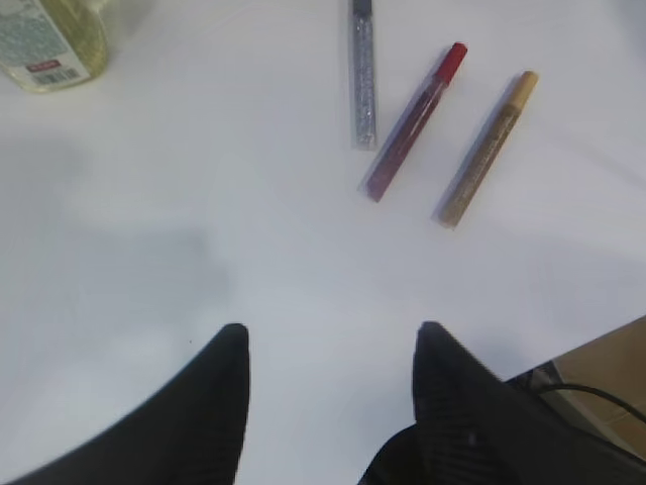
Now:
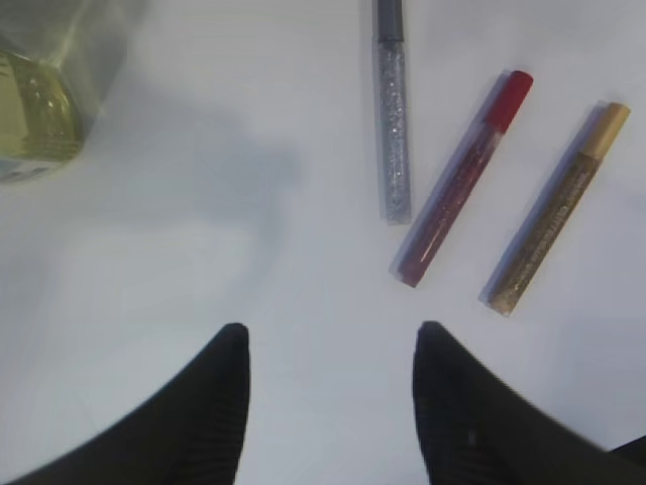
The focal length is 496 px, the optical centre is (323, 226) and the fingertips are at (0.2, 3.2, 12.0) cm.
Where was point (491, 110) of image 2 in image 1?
[438, 69]
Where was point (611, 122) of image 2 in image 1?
[525, 83]
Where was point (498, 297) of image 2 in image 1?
[446, 211]
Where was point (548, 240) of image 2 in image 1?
[485, 166]
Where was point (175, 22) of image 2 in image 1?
out of view
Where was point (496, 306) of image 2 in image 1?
[444, 223]
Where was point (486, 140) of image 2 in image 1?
[434, 90]
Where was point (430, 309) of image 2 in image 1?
[391, 222]
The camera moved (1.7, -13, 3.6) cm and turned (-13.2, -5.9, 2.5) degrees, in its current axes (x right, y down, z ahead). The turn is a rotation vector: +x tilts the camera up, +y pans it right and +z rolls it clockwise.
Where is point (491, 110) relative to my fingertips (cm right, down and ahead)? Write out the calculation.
In image 1: (438, 69)
Lens distortion: small
Corrected for the turn = (438, 69) rotated by (13.2, 5.9, -2.5) degrees = (499, -84)
Shift in y = -84 - 110 = -194 px
Pixels from centre = -84 - 226 = -310 px
Depth = (focal length * move down - pixels from centre * move ahead) / shift = (496 * (-13) - (-310) * 3.6) / (-194) = (-6448 - (-1116)) / (-194) = -5332 / (-194) = 27.5 cm
Right of the camera = (x - centre x) * depth / focal length = (491 - 323) * 27.5 / 496 = 9.3 cm
Down from the camera = (y - centre y) * depth / focal length = (110 - 226) * 27.5 / 496 = -6.4 cm
From the fingertips = (right, down, depth) - fingertips = (9.3, -6.4, 27.5) - (0.2, 3.2, 12.0) = (9.1, -9.6, 15.5) cm
If I closed now, would that point be between the fingertips? no
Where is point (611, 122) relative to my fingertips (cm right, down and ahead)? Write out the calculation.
In image 1: (525, 83)
Lens distortion: small
Corrected for the turn = (525, 83) rotated by (13.2, 5.9, -2.5) degrees = (603, -76)
Shift in y = -76 - 122 = -198 px
Pixels from centre = -76 - 226 = -302 px
Depth = (focal length * move down - pixels from centre * move ahead) / shift = (496 * (-13) - (-302) * 3.6) / (-198) = (-6448 - (-1087.2)) / (-198) = -5360.8 / (-198) = 27.1 cm
Right of the camera ≈ 15.5 cm
Down from the camera ≈ -5.6 cm
From the fingertips = (right, down, depth) - fingertips = (15.5, -5.6, 27.1) - (0.2, 3.2, 12.0) = (15.3, -8.8, 15.1) cm
If I closed now, would that point be between the fingertips? no
